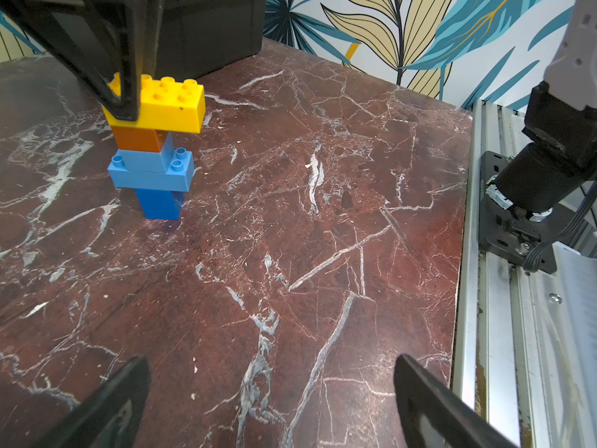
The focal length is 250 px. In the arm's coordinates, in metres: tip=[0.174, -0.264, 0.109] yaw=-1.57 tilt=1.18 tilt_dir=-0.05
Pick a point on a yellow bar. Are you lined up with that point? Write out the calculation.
Yellow bar: pixel (164, 105)
Going straight down, the gripper lands at: (251, 403)
Gap right in the image: about -0.072 m
Gap up in the image: about 0.141 m
Image right, in the arm's axes = (cos(yaw), sin(yaw)) = (cos(-1.57), sin(-1.57)) = (0.001, -1.000)
Image up, in the arm's axes = (-sin(yaw), cos(yaw)) = (1.000, 0.001)
Move = gap right * image right + gap up * image up = -0.072 * (0.001, -1.000) + 0.141 * (1.000, 0.001) = (0.141, 0.072) m
Goal = tip + move = (0.174, -0.264) + (0.141, 0.072) = (0.315, -0.192) m
Distance to move = sqrt(0.141^2 + 0.072^2) = 0.158 m
Lined up (within 0.02 m)? 0.158 >= 0.02, so no
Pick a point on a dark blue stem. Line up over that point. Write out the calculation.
Dark blue stem: pixel (160, 202)
Going straight down, the gripper lands at: (251, 403)
Gap right in the image: about -0.094 m
Gap up in the image: about 0.145 m
Image right, in the arm's axes = (cos(yaw), sin(yaw)) = (cos(-1.57), sin(-1.57)) = (0.001, -1.000)
Image up, in the arm's axes = (-sin(yaw), cos(yaw)) = (1.000, 0.001)
Move = gap right * image right + gap up * image up = -0.094 * (0.001, -1.000) + 0.145 * (1.000, 0.001) = (0.145, 0.094) m
Goal = tip + move = (0.174, -0.264) + (0.145, 0.094) = (0.319, -0.170) m
Distance to move = sqrt(0.145^2 + 0.094^2) = 0.173 m
Lined up before the move (within 0.02 m)? 0.173 >= 0.02, so no
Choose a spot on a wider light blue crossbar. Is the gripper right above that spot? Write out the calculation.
Wider light blue crossbar: pixel (149, 177)
Going straight down, the gripper lands at: (251, 403)
Gap right in the image: about -0.097 m
Gap up in the image: about 0.143 m
Image right, in the arm's axes = (cos(yaw), sin(yaw)) = (cos(-1.57), sin(-1.57)) = (0.001, -1.000)
Image up, in the arm's axes = (-sin(yaw), cos(yaw)) = (1.000, 0.001)
Move = gap right * image right + gap up * image up = -0.097 * (0.001, -1.000) + 0.143 * (1.000, 0.001) = (0.143, 0.097) m
Goal = tip + move = (0.174, -0.264) + (0.143, 0.097) = (0.317, -0.167) m
Distance to move = sqrt(0.143^2 + 0.097^2) = 0.173 m
Lined up (within 0.02 m)? 0.173 >= 0.02, so no
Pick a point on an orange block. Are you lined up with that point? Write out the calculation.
Orange block: pixel (137, 139)
Going straight down, the gripper lands at: (251, 403)
Gap right in the image: about -0.097 m
Gap up in the image: about 0.143 m
Image right, in the arm's axes = (cos(yaw), sin(yaw)) = (cos(-1.57), sin(-1.57)) = (0.001, -1.000)
Image up, in the arm's axes = (-sin(yaw), cos(yaw)) = (1.000, 0.001)
Move = gap right * image right + gap up * image up = -0.097 * (0.001, -1.000) + 0.143 * (1.000, 0.001) = (0.143, 0.097) m
Goal = tip + move = (0.174, -0.264) + (0.143, 0.097) = (0.317, -0.167) m
Distance to move = sqrt(0.143^2 + 0.097^2) = 0.173 m
Lined up (within 0.02 m)? 0.173 >= 0.02, so no
